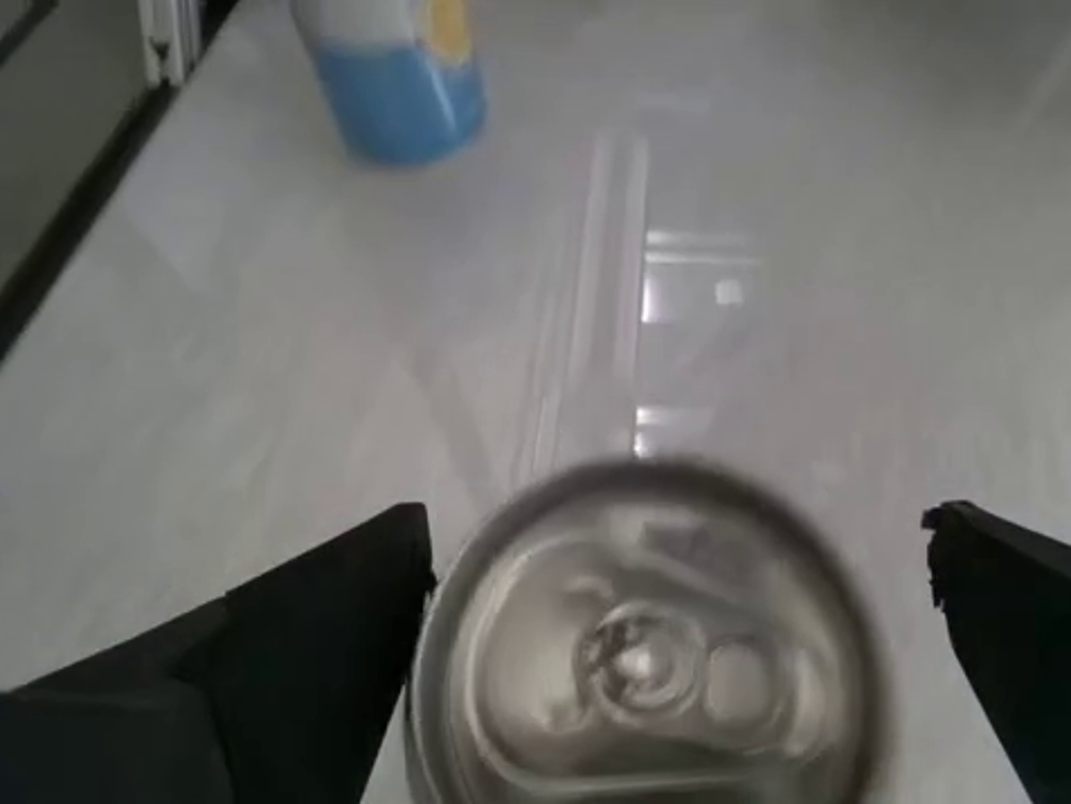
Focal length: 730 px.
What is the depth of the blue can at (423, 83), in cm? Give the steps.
Physical size ≈ 6.6 cm
Edges: (320, 83), (482, 83)
Size in the image = 482 - 320 = 162 px
Distance from the camera = focal length × physical size / size in the image = 730 × 6.6 / 162 = 29.7 cm
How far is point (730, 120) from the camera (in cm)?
33.5
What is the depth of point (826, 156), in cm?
31.8
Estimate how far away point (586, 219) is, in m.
0.303
